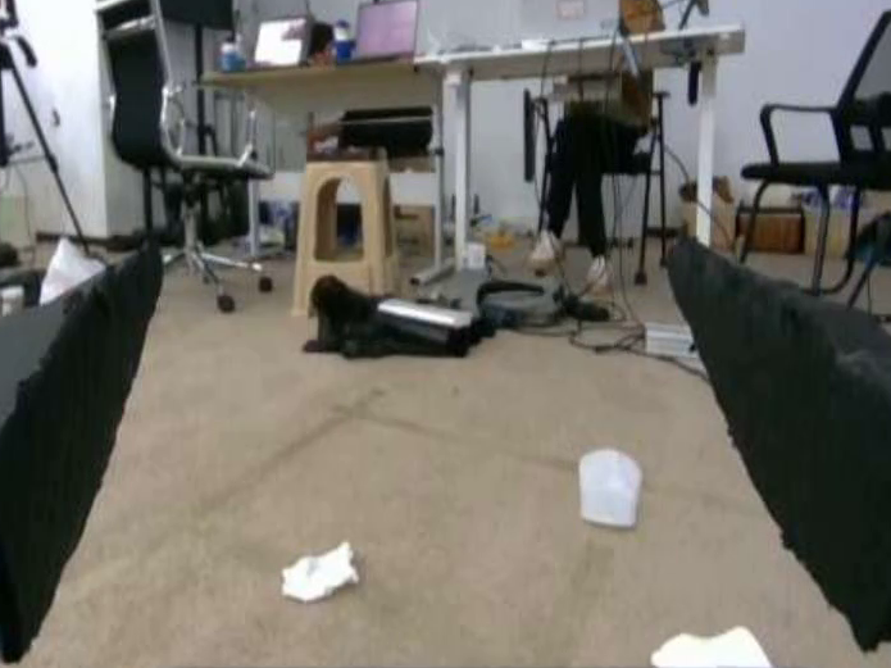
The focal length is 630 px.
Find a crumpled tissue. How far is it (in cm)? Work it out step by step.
Location: (319, 576)
Edges: (280, 590), (355, 562)
Size in pixels = √((355 − 280)² + (590 − 562)²) = 80 px
True size ≈ 10.9 cm
Depth = focal length × true size ÷ size in pixels = 630 × 10.9 ÷ 80 = 85.8 cm
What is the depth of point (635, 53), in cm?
223.7
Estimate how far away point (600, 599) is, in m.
0.857
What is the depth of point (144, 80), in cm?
240.2
